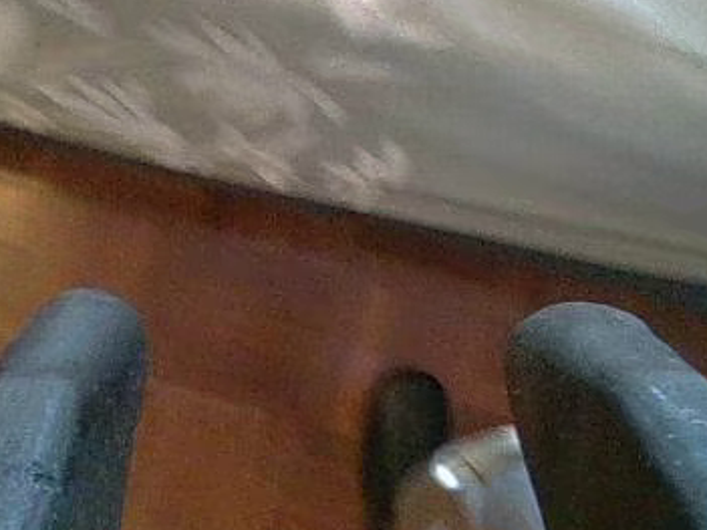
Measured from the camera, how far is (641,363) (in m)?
0.082

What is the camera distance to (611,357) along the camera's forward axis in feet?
0.279

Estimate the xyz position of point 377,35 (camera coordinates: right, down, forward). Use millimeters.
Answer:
(9, -90, 326)

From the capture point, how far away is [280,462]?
660 millimetres

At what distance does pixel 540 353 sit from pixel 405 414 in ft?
1.863

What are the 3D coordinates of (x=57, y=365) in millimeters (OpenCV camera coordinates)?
(-28, 10, 75)

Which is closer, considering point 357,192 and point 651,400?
point 651,400

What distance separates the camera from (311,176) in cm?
48.3

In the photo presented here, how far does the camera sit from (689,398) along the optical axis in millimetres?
76

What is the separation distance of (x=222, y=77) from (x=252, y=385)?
0.331 metres

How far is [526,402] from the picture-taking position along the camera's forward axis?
0.103 metres

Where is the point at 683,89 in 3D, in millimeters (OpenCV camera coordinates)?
(123, -65, 319)

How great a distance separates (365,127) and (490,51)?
4.11 inches

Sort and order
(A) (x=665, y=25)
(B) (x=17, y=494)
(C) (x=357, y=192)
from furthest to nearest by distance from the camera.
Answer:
(C) (x=357, y=192) > (A) (x=665, y=25) > (B) (x=17, y=494)

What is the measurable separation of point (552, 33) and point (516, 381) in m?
0.227

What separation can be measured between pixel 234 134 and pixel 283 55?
0.098 metres

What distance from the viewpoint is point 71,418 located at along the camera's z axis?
6.7 centimetres

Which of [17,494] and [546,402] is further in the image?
[546,402]

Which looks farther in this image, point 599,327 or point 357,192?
point 357,192

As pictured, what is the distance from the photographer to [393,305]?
0.675 meters

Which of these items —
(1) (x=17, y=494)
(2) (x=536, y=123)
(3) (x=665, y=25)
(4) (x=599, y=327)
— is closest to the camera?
(1) (x=17, y=494)

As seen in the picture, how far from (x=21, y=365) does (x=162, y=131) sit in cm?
40.9

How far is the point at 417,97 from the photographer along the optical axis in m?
0.370
